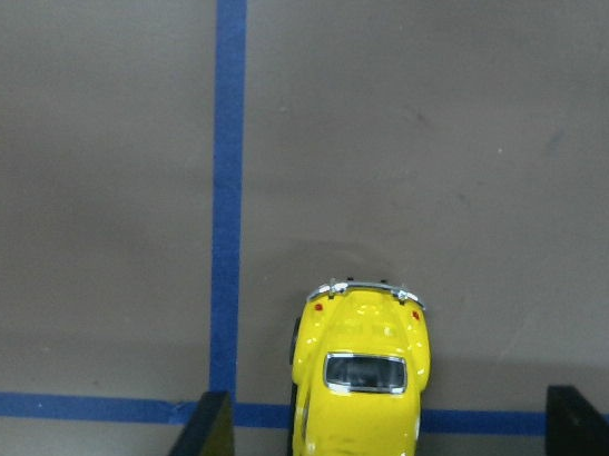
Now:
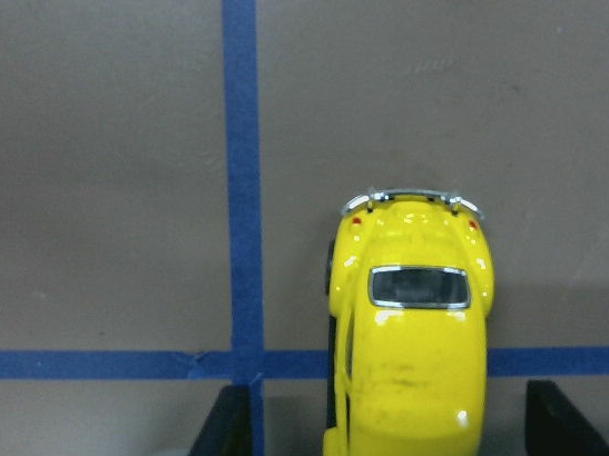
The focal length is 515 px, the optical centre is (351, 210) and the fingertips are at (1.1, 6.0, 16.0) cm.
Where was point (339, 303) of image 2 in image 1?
[300, 374]
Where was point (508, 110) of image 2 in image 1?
[453, 214]
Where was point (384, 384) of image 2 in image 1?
[330, 452]
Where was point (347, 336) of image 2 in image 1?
[304, 406]
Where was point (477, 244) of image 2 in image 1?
[417, 332]
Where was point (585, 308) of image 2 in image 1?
[510, 380]
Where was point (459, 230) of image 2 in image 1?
[403, 320]
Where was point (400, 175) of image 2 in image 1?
[359, 262]
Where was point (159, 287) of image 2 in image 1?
[148, 346]
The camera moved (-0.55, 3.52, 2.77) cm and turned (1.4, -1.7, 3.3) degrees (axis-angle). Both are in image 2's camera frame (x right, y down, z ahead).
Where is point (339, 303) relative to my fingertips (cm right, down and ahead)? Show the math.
In image 1: (300, 374)
Lens distortion: small
With the camera's turn undone = (300, 374) rotated by (-1.4, 1.7, -3.3) degrees = (325, 390)
Disparity in y = 390 − 303 = 87 px
Pixels from centre = 390 − 210 = 180 px
Depth = (focal length × move down − pixels from centre × move ahead) ÷ disparity = (515 × 3.52 − 180 × 2.77) ÷ 87 = (1812.8 − 498.6) ÷ 87 = 1314.2 ÷ 87 = 15.1 cm
Right of the camera = (x − centre x) × depth ÷ focal length = (339 − 351) × 15.1 ÷ 515 = -0.4 cm
Down from the camera = (y − centre y) × depth ÷ focal length = (303 − 210) × 15.1 ÷ 515 = 2.7 cm
Offset = (right, down, depth) − fingertips = (-0.4, 2.7, 15.1) − (1.1, 6.0, 16.0) = (-1.5, -3.3, -0.9) cm
Would the fingertips close on that exact spot? no
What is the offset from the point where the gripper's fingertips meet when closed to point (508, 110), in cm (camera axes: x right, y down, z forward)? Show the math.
In image 1: (453, 214)
Lens distortion: small
With the camera's turn undone = (453, 214) rotated by (-1.4, 1.7, -3.3) degrees = (469, 220)
Disparity in y = 220 − 110 = 110 px
Pixels from centre = 220 − 210 = 10 px
Depth = (focal length × move down − pixels from centre × move ahead) ÷ disparity = (515 × 3.52 − 10 × 2.77) ÷ 110 = (1812.8 − 27.7) ÷ 110 = 1785.1 ÷ 110 = 16.2 cm
Right of the camera = (x − centre x) × depth ÷ focal length = (508 − 351) × 16.2 ÷ 515 = 4.9 cm
Down from the camera = (y − centre y) × depth ÷ focal length = (110 − 210) × 16.2 ÷ 515 = -3.1 cm
Offset = (right, down, depth) − fingertips = (4.9, -3.1, 16.2) − (1.1, 6.0, 16.0) = (3.8, -9.1, 0.2) cm
Would the fingertips close on that exact spot? no
